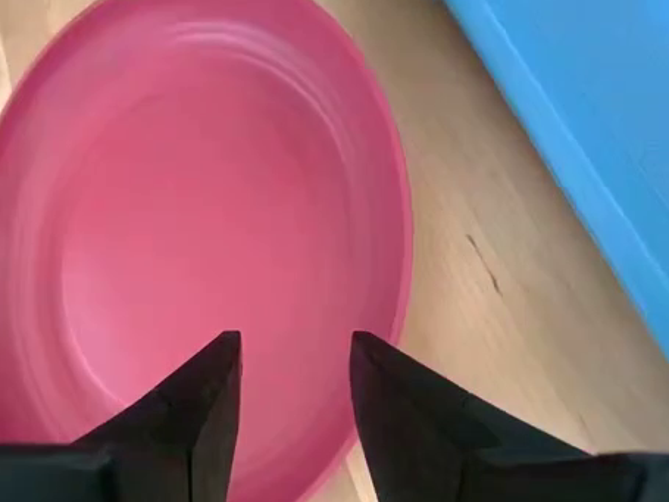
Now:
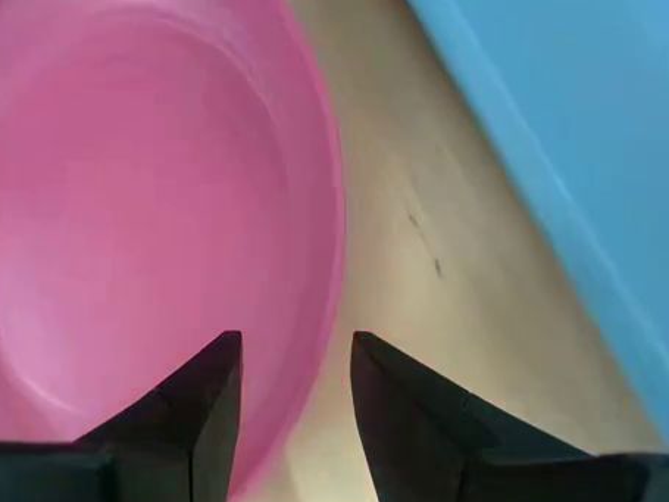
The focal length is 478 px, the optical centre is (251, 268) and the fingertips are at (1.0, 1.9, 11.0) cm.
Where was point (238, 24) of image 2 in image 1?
[307, 62]
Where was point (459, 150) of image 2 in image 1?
[515, 175]
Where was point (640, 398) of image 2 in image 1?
out of view
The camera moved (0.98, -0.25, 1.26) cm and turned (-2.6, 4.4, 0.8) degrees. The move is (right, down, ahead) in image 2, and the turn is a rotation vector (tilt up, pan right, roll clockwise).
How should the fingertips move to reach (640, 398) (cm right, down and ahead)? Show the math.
Same point in image 1: out of view, so can't triangulate
Estimated depth ≈ 12.1 cm
Right of the camera ≈ 10.0 cm
Down from the camera ≈ 3.3 cm
Offset = (right, down, depth) - fingertips = (10.0, 3.3, 12.1) - (1.0, 1.9, 11.0) = (9.0, 1.4, 1.1) cm
Between the fingers? no
